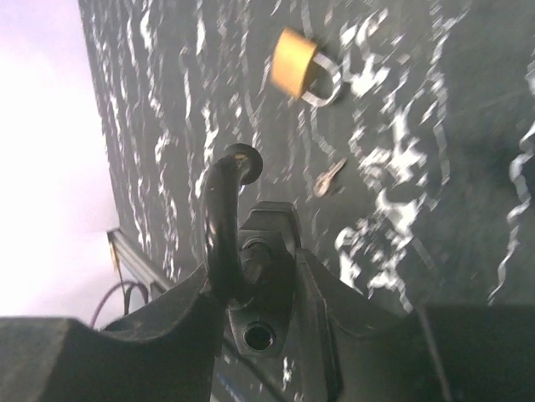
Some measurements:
Estimate the distance that separates the padlock @ (x=297, y=53) and the key @ (x=322, y=186). Answer in a sentence.
The direct distance between the padlock @ (x=297, y=53) and the key @ (x=322, y=186) works out to 93 millimeters.
Test: the padlock @ (x=297, y=53) width greater than 20 millimeters? Return a boolean.
true
distance from camera to the key @ (x=322, y=186)? Answer in a sentence.
The key @ (x=322, y=186) has a depth from the camera of 270 millimeters.
What depth does the camera see the padlock @ (x=297, y=53) at? Answer in a sentence.
The padlock @ (x=297, y=53) lies at roughly 238 millimeters from the camera.
